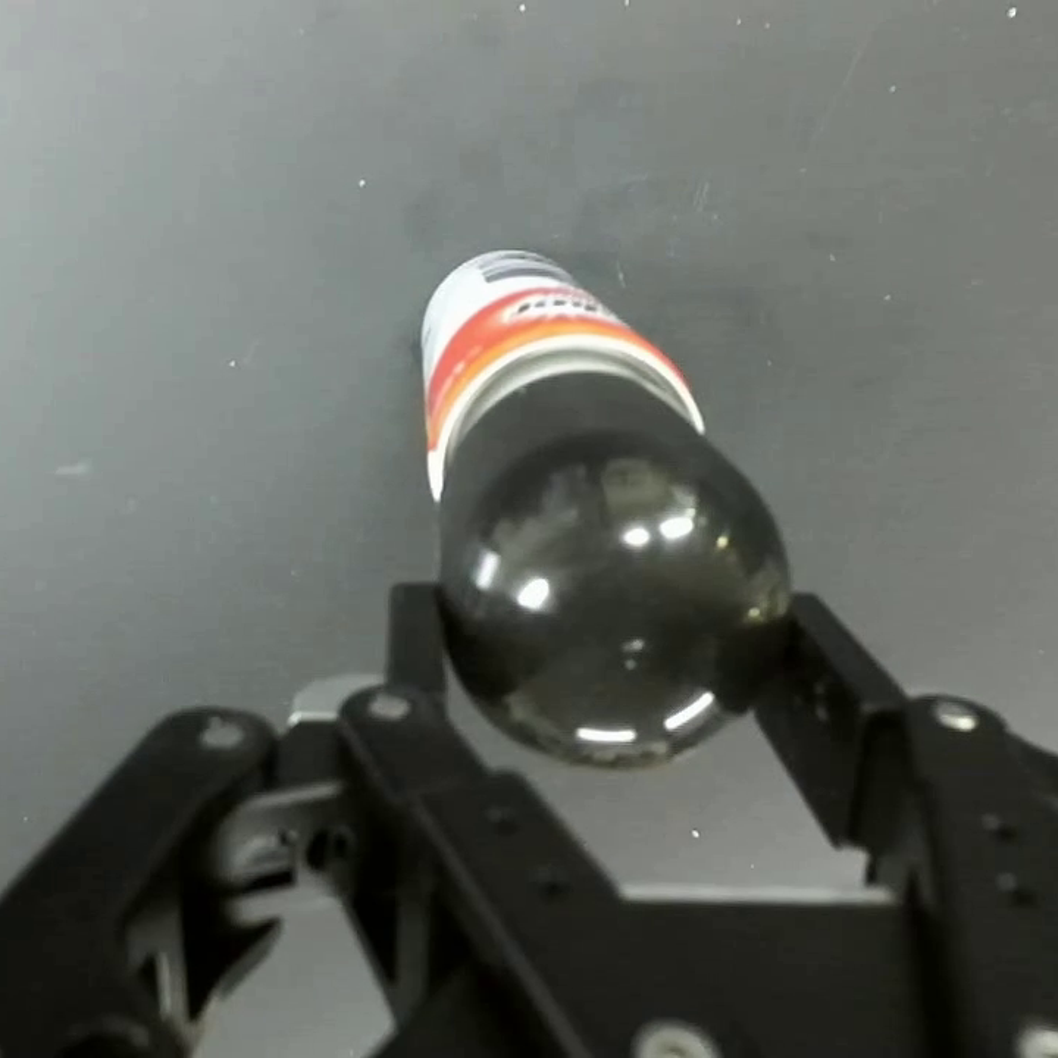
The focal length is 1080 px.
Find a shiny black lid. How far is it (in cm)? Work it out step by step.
Location: (613, 553)
Endpoints: (441, 570), (786, 570)
Size in pixels = 786 − 441 = 345 px
Physical size ≈ 4.9 cm
Depth = focal length × physical size ÷ size in pixels = 1080 × 4.9 ÷ 345 = 15.3 cm
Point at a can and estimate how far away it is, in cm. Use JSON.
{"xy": [520, 328], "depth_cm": 20.9}
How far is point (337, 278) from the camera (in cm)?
33.1
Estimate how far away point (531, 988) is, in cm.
7.6
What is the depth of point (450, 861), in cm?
9.1
